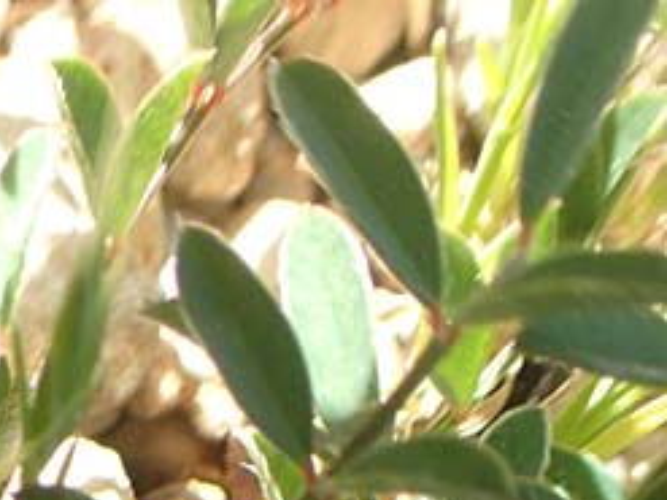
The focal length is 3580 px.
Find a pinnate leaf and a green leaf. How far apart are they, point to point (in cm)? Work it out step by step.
Pinnate leaf: at (247, 341), depth ~ 23.9 cm
Green leaf: at (363, 171), depth ~ 24.4 cm
Gap across the image ~ 1.4 cm
Depth gap = 24.4 - 23.9 = 0.5 cm
Total distance = sqrt(gap across the image**2 + depth gap**2) = sqrt(1.4**2 + 0.5**2) = 1.5 cm
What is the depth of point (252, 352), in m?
0.240
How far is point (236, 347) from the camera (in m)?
0.239
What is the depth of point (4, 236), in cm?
28.7
